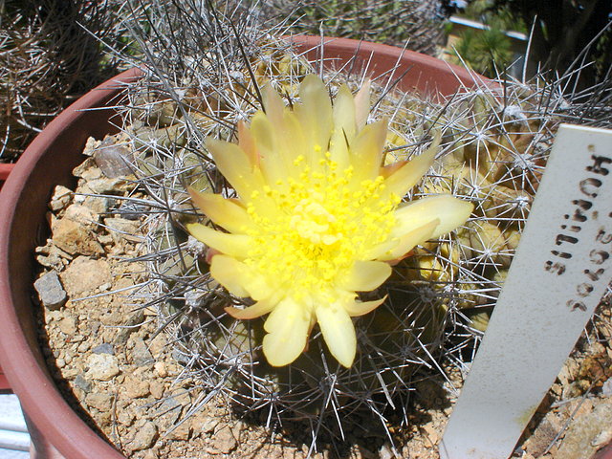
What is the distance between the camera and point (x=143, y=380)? ~137 mm
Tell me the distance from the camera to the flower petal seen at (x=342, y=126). ~114 mm
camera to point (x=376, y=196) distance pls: ~112 mm
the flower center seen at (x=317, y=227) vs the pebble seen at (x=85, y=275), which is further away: The pebble
